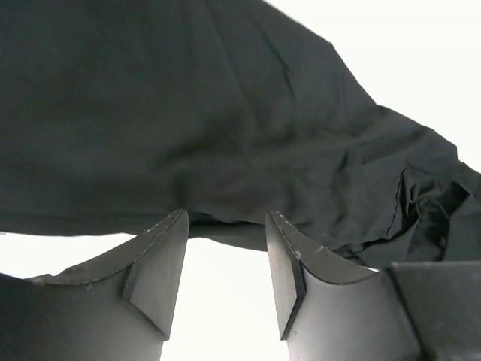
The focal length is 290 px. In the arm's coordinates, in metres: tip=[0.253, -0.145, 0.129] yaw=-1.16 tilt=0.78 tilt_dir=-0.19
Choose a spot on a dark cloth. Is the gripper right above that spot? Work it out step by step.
Dark cloth: pixel (146, 109)
Where the gripper would land: (166, 171)
Gap right in the image ≈ -0.012 m
Gap up in the image ≈ 0.050 m
Image right, in the arm's axes = (cos(yaw), sin(yaw)) = (cos(-1.16), sin(-1.16)) = (0.399, -0.917)
Image up, in the arm's axes = (-sin(yaw), cos(yaw)) = (0.917, 0.399)
Move = gap right × image right + gap up × image up = -0.012 × (0.399, -0.917) + 0.050 × (0.917, 0.399) = (0.041, 0.031) m
New position = tip + move = (0.253, -0.145) + (0.041, 0.031) = (0.294, -0.114) m
Length of the move = √(0.041² + 0.031²) = 0.051 m
Lined up (within 0.02 m)? 0.051 ≥ 0.02, so no
